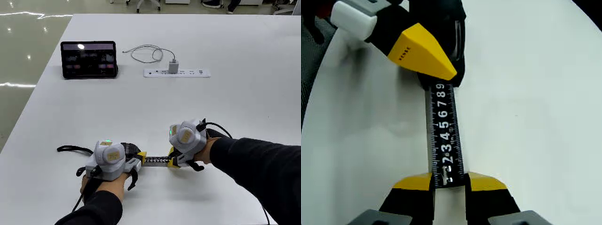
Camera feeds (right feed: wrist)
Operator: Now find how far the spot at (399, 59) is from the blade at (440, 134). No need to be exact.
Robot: Around 6 centimeters, point to point.
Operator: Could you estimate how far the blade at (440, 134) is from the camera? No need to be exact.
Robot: 13 centimeters.
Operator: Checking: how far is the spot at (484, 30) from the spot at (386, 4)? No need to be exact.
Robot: About 15 centimeters apart.
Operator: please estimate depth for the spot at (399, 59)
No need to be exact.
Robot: Close to 11 centimeters.
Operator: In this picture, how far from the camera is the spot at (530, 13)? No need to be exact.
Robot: The camera is 23 centimeters from the spot at (530, 13).
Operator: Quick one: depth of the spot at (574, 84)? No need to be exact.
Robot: Looks like 17 centimeters.
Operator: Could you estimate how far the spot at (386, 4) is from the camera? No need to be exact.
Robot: The camera is 9 centimeters from the spot at (386, 4).
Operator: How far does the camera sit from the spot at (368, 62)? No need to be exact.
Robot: 18 centimeters or so.
